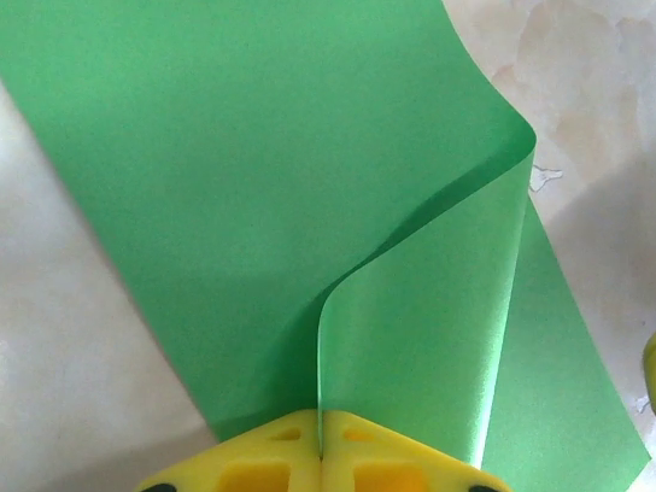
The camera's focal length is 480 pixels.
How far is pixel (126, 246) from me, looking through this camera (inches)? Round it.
about 3in
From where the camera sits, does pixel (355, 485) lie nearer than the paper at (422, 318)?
yes
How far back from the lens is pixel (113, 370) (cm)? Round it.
about 8cm
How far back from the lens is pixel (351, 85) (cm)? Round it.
about 11cm
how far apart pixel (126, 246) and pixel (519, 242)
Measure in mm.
about 95mm
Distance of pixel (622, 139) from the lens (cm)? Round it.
about 15cm
